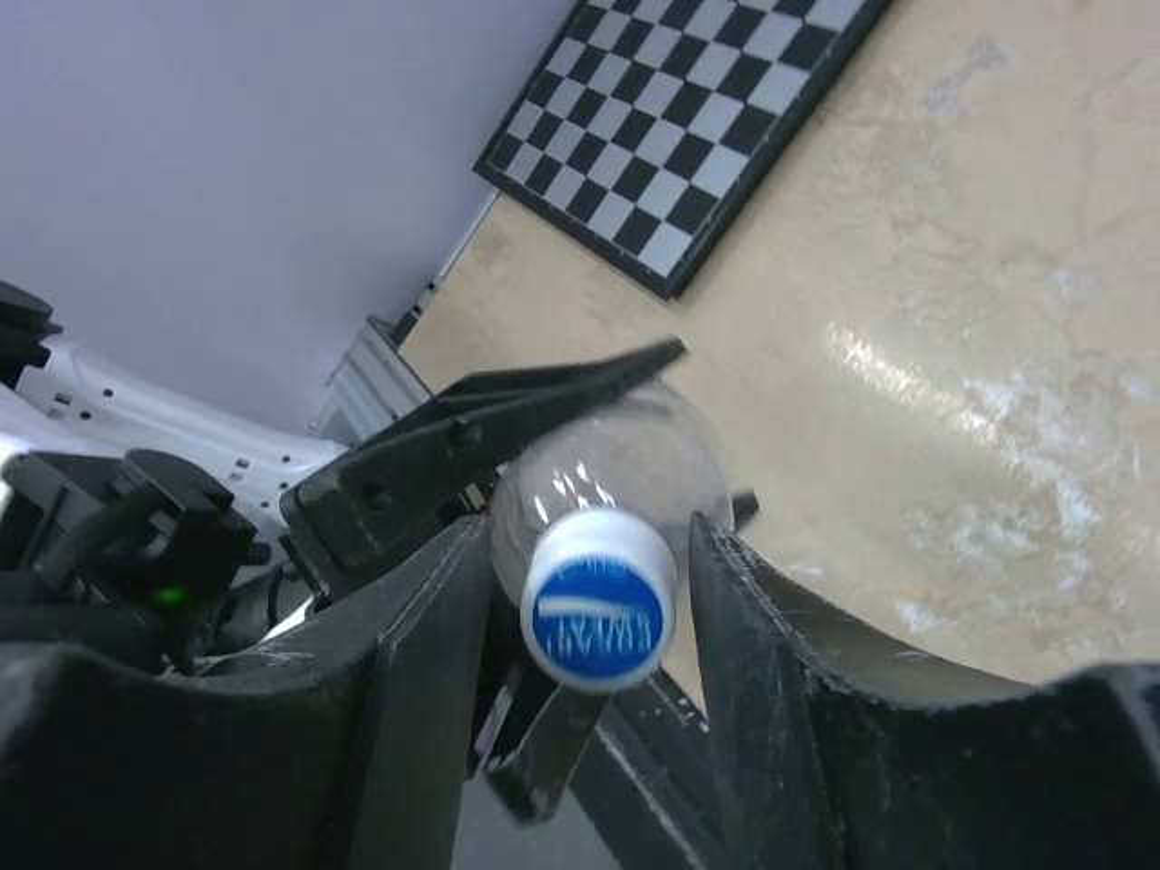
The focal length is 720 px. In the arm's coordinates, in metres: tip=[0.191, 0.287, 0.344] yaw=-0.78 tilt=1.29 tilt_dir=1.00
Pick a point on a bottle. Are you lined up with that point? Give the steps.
Bottle: at (577, 575)
Going straight down, the gripper lands at: (939, 637)
Gap right in the picture ≈ 0.009 m, ignoring height (the point only appears left of the landing spot because of the viewpoint)
Gap up in the picture ≈ -0.012 m, ignoring height (the point only appears above the landing spot because of the viewpoint)
Picture right, in the arm's axes = (cos(yaw), sin(yaw)) = (cos(-0.78), sin(-0.78)) = (0.711, -0.703)
Picture up, in the arm's axes = (-sin(yaw), cos(yaw)) = (0.703, 0.711)
Move = gap right * picture right + gap up * picture up = 0.009 * (0.711, -0.703) + (-0.012) * (0.703, 0.711) = (-0.002, -0.015) m
Goal = tip + move = (0.191, 0.287) + (-0.002, -0.015) = (0.189, 0.272) m
Length of the move = sqrt((-0.002)^2 + (-0.015)^2) = 0.015 m
Lined up (within 0.02 m)? 0.015 < 0.02, so yes
